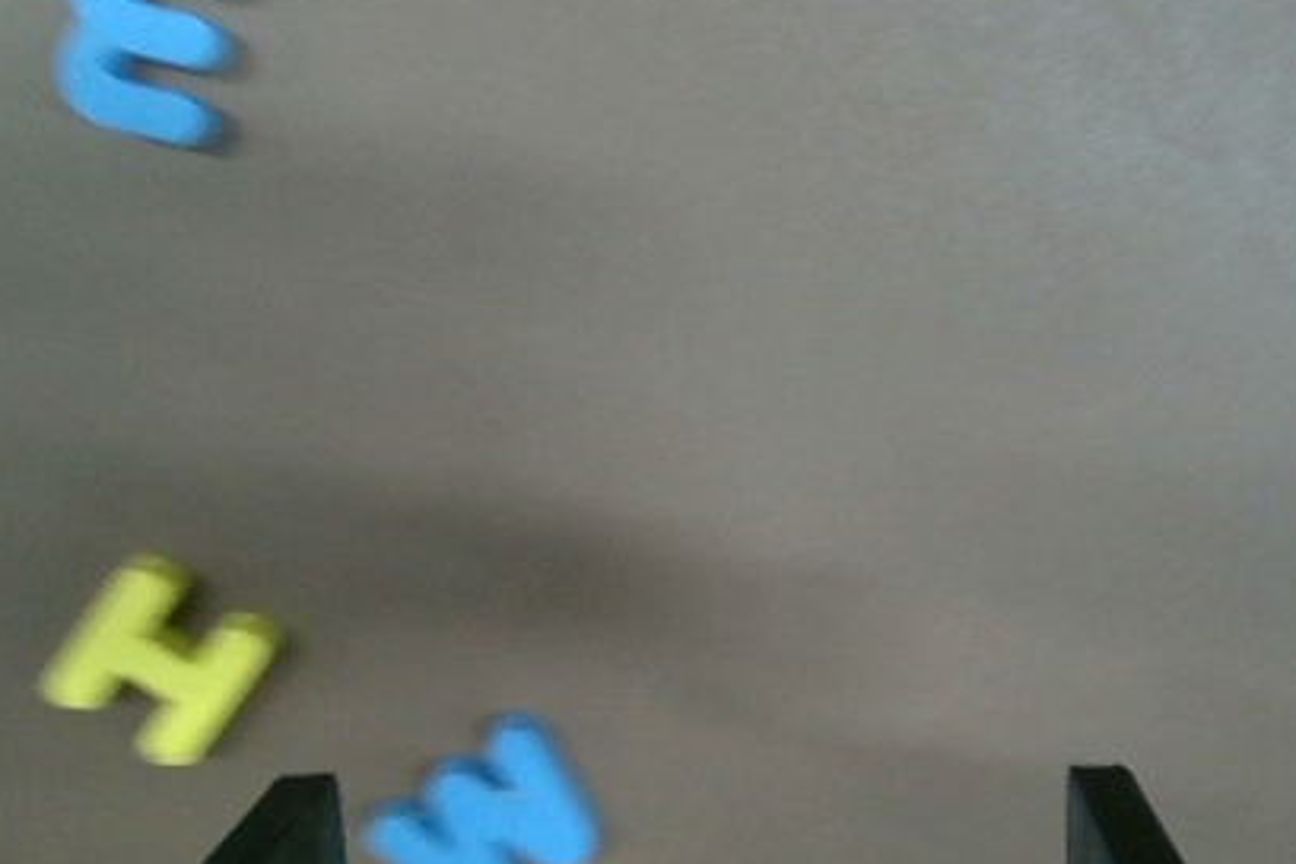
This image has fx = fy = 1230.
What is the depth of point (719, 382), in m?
0.237
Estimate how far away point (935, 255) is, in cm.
23.6
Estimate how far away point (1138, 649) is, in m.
0.252
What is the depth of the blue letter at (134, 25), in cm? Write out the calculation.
Real size ~ 2.6 cm
Edge pixels: (76, 17), (230, 39)
Apparent size = sqrt((230 - 76)**2 + (39 - 17)**2) = 156 px
Distance from the camera = focal length * real size / apparent size = 1230 * 2.6 / 156 = 20.5 cm
